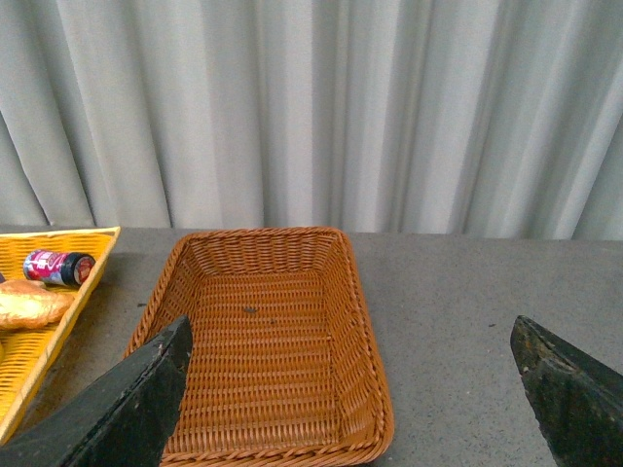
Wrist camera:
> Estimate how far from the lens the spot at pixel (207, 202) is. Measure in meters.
0.698m
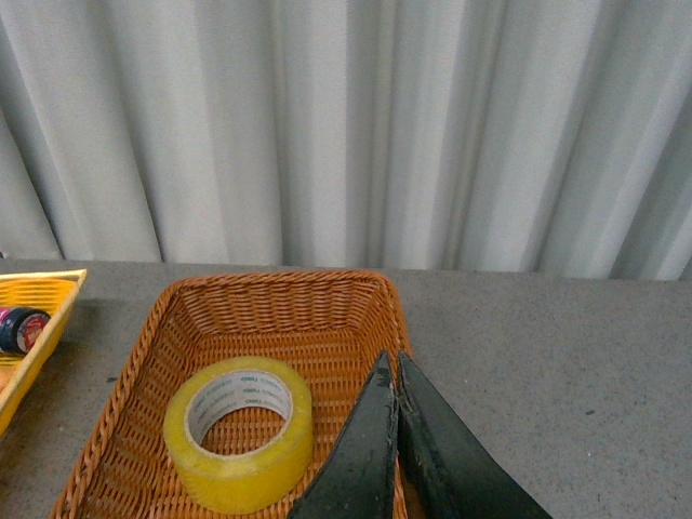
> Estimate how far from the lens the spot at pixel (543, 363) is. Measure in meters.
0.470m
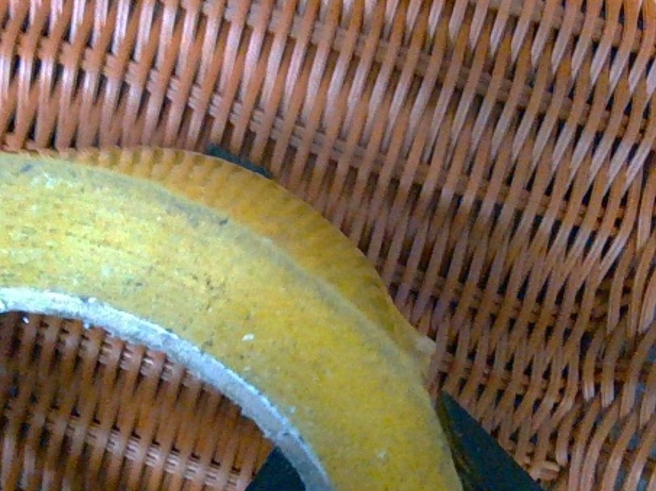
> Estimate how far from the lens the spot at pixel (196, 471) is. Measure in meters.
0.145m
